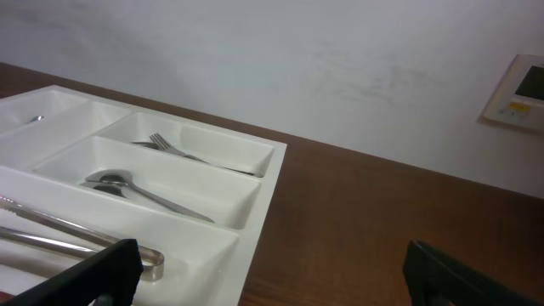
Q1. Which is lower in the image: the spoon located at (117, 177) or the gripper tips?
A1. The gripper tips.

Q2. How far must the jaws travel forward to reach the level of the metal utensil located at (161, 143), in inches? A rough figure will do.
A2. 14 inches.

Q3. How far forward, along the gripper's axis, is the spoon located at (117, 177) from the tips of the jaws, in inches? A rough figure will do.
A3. 10 inches.

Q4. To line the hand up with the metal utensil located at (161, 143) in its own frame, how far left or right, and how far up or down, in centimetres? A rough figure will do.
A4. 19 centimetres left, 11 centimetres down.

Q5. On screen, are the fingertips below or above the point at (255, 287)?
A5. Above.

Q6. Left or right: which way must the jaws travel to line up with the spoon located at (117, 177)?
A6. Left.

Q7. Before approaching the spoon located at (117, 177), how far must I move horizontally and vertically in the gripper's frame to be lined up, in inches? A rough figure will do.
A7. 8 inches left, 4 inches down.

